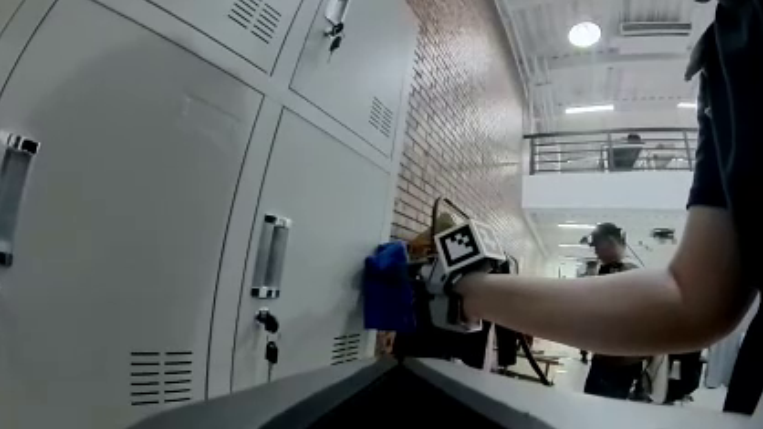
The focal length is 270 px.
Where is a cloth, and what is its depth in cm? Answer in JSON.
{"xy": [386, 283], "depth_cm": 48.2}
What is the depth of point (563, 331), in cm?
30.9
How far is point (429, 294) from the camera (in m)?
0.439
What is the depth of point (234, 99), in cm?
28.1
